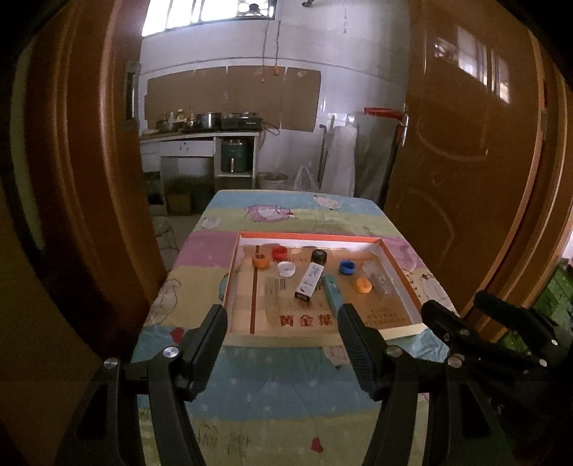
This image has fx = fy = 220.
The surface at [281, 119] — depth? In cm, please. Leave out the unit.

185

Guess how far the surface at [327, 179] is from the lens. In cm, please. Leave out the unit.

155

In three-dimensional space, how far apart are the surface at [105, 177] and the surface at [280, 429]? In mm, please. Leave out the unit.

334

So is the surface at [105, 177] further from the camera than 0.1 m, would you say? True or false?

true

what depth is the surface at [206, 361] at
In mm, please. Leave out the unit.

79

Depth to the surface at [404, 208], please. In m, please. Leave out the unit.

0.97

